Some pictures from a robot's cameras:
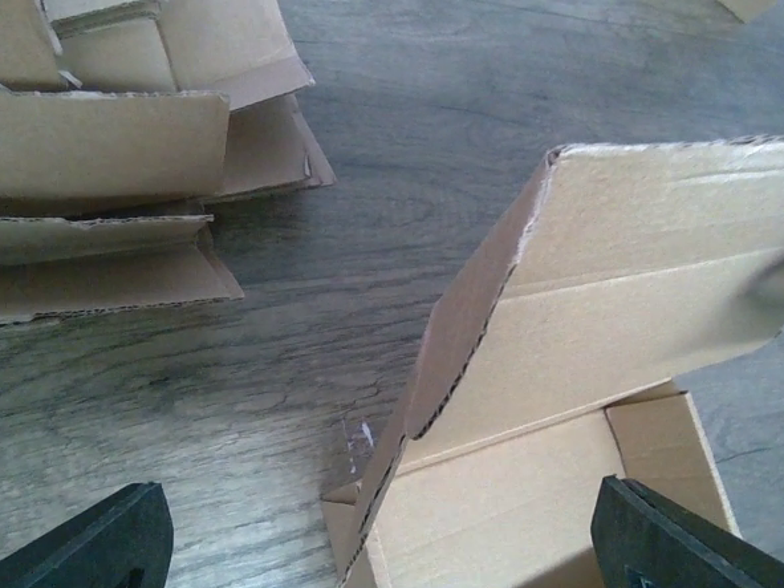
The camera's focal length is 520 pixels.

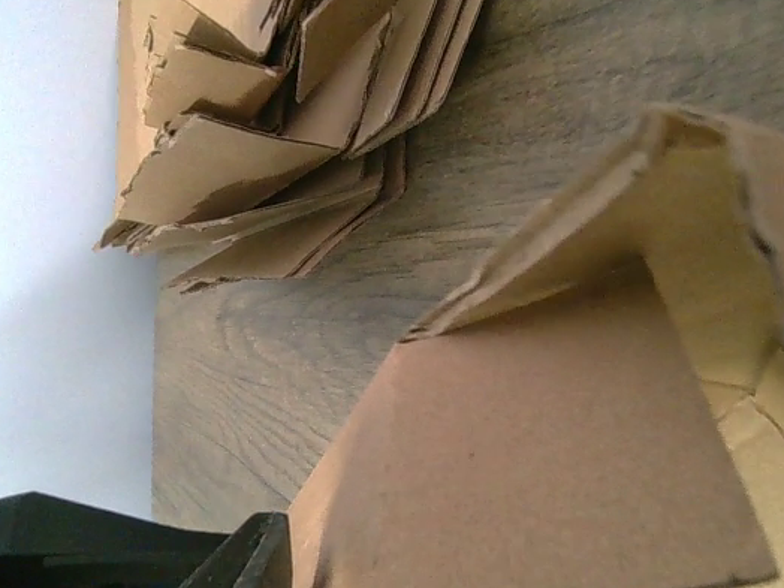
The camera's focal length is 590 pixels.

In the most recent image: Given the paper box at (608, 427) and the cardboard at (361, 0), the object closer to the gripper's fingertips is the paper box.
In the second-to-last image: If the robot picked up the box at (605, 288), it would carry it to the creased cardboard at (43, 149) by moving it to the left in the frame.
